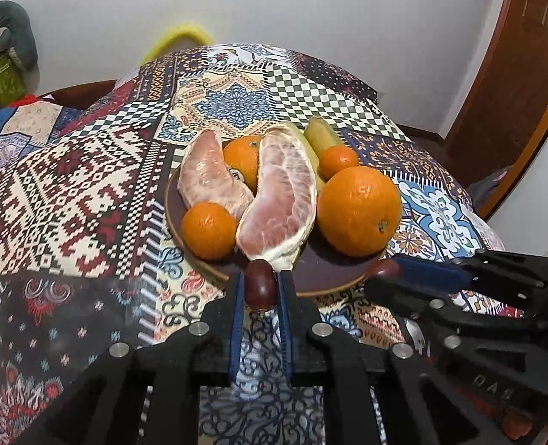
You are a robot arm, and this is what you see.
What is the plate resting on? It is resting on a patterned patchwork cloth.
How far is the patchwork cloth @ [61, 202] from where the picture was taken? Roughly 169 millimeters.
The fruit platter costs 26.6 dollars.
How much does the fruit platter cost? The fruit platter costs 26.6 dollars.
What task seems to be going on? Picking up or placing small fruit
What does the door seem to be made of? The door seems to be made of wood.
